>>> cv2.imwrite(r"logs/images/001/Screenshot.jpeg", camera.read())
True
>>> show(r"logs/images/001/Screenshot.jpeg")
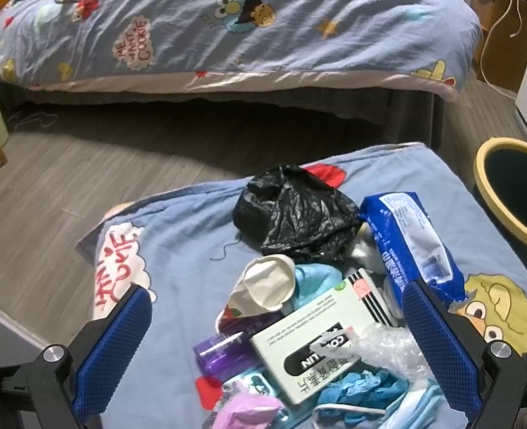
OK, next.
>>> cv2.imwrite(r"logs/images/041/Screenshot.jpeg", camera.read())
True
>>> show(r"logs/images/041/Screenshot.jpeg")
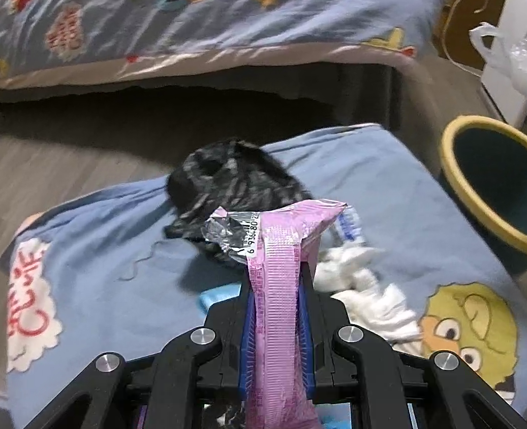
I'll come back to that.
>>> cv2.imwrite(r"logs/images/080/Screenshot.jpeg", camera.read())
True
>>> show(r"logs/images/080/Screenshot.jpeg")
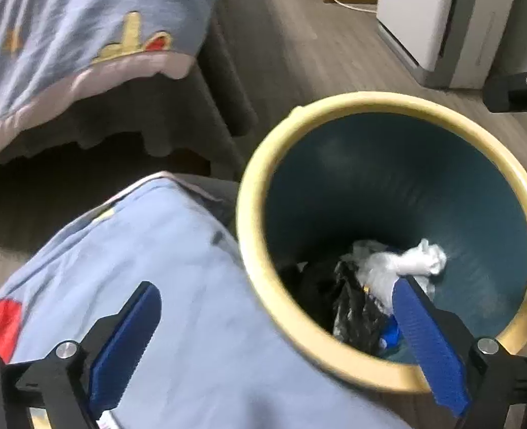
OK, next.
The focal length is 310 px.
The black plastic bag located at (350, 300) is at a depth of 32 centimetres.
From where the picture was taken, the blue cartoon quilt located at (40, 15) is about 24 centimetres away.
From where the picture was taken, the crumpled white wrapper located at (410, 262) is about 36 centimetres away.
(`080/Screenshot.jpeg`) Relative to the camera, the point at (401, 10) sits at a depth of 69 centimetres.
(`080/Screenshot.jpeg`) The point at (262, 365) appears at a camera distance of 18 centimetres.
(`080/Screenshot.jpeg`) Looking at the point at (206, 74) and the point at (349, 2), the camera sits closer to the point at (206, 74).
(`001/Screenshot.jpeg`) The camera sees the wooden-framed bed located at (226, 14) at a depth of 60 centimetres.
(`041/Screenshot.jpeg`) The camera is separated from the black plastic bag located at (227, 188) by 28 centimetres.
